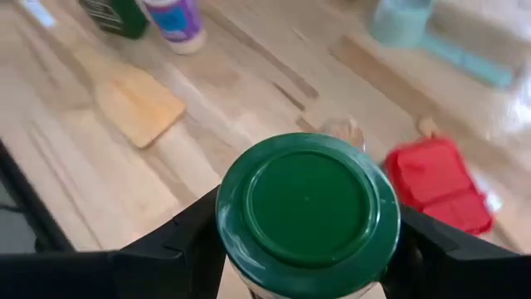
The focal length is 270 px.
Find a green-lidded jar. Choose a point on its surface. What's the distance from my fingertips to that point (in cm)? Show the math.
Where the fingertips would meet: at (296, 196), depth ≈ 10.9 cm
Green-lidded jar: at (309, 216), depth ≈ 6.6 cm
Ahead = object depth − fingertip depth = 6.6 − 10.9 = -4.3 cm
Right of the fingertips ≈ -0.1 cm
Down from the fingertips ≈ -0.2 cm
Distance = √(ahead² + right² + down²) = √((-4.3)² + (-0.1)² + (-0.2)²) = 4.3 cm
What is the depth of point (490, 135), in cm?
26.0
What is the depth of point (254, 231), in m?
0.064
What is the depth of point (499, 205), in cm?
23.7
